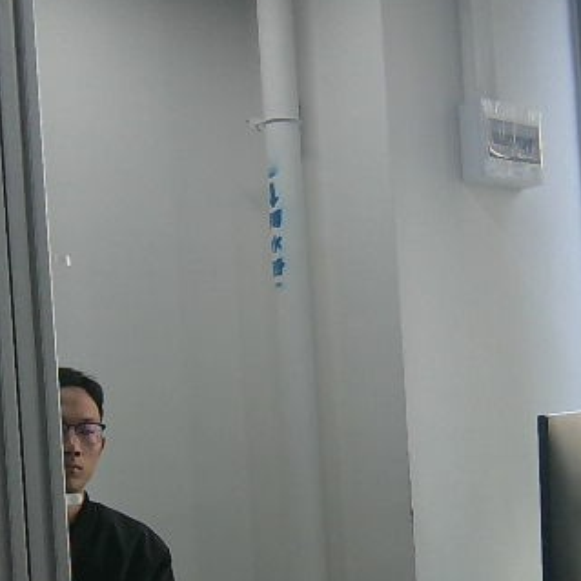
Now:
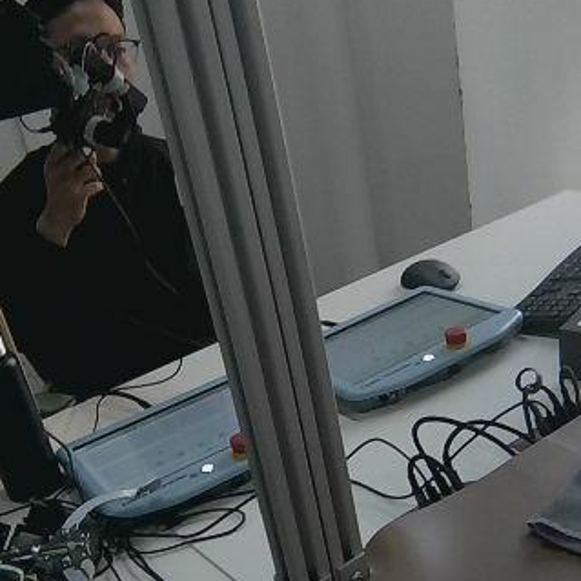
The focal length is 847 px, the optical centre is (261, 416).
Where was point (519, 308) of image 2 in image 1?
out of view
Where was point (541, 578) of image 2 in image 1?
out of view
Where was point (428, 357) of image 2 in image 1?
out of view
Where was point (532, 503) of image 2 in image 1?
out of view
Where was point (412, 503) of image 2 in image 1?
out of view
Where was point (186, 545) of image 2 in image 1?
out of view
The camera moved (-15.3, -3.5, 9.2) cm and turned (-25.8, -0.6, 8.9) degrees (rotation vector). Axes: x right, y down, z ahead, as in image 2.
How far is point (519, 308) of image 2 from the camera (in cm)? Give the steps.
Same point in image 1: out of view, so can't triangulate
Depth by eye ≈ 127.7 cm
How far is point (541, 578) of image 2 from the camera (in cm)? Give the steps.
Same point in image 1: out of view, so can't triangulate
Depth by eye ≈ 64.4 cm
